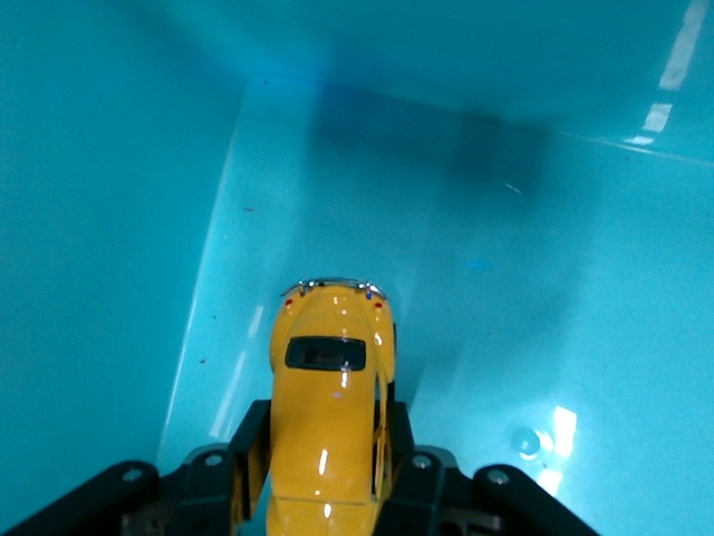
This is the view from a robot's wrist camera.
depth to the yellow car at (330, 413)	0.14 m
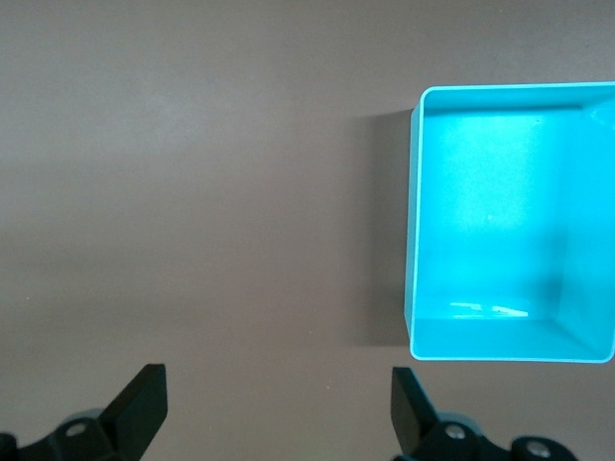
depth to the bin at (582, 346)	0.48 m
